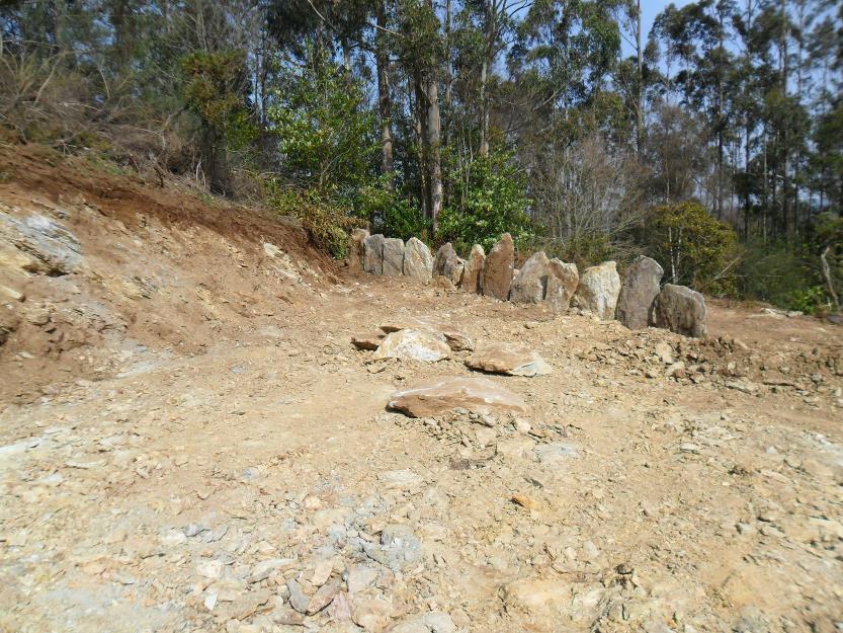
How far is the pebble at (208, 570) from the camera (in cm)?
207.0
